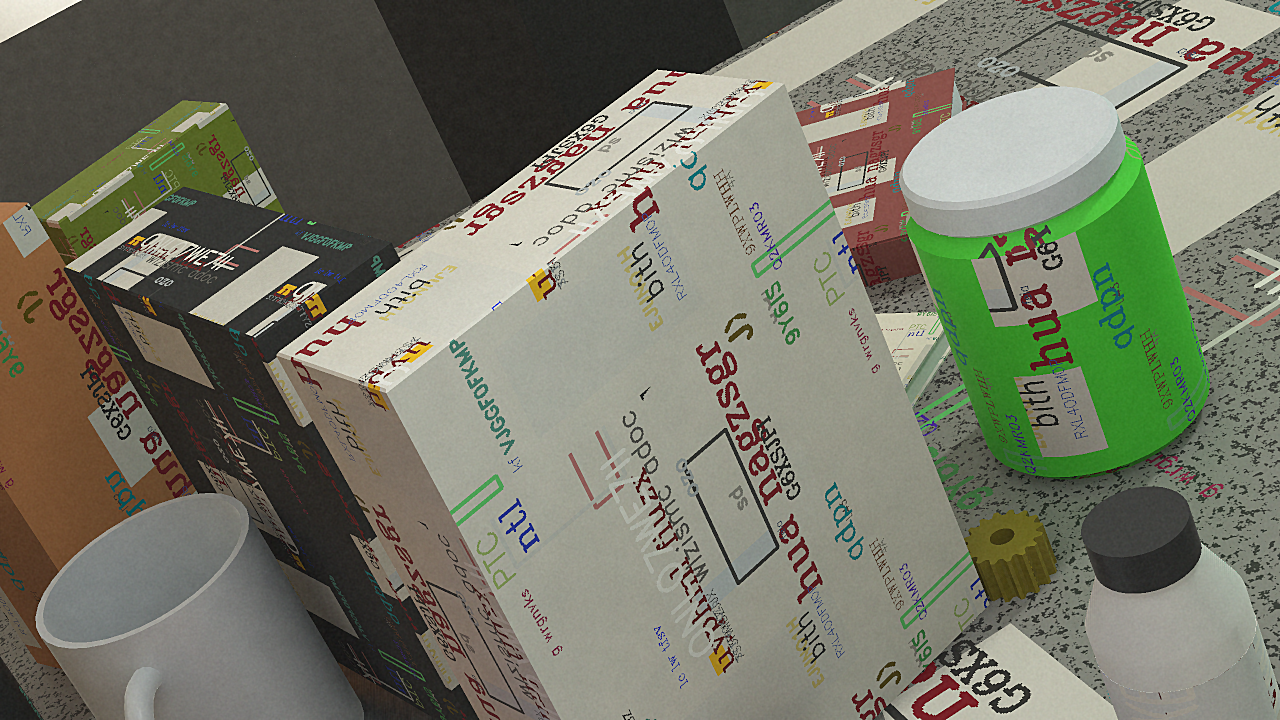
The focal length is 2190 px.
I want to know how far the gear at (1011, 555) is from the camera.
In this image, the depth of the gear at (1011, 555) is roughly 74.9 centimetres.
Tell me if the bottle at (1171, 616) is nearer to the camera than 30 centimetres.
no
Which is at less depth: the box at (648, 432) or the surface at (1043, 380)?
Measured from the camera, the closer of the box at (648, 432) and the surface at (1043, 380) is the box at (648, 432).
the depth at the jar at (1054, 282)?
The jar at (1054, 282) is at a depth of 74.9 centimetres.
